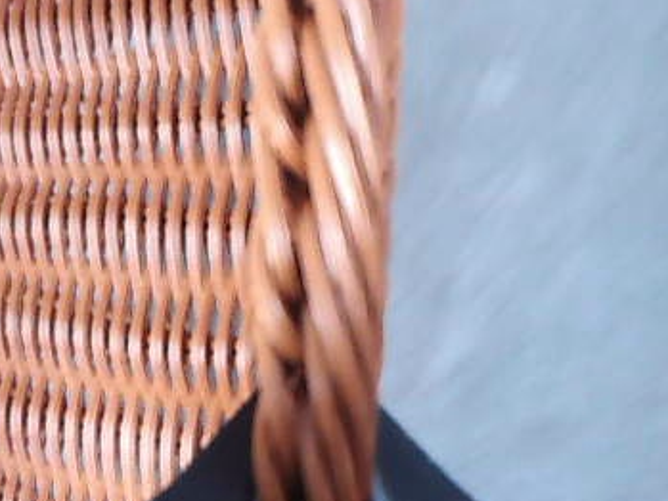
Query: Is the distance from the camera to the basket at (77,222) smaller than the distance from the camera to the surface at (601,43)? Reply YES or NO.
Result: YES
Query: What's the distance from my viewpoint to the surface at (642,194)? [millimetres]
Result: 262 mm
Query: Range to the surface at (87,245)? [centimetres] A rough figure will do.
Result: 21 cm
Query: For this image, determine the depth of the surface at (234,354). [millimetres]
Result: 186 mm
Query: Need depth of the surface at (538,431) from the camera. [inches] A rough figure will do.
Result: 10 in
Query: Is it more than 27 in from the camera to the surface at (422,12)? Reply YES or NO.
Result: NO
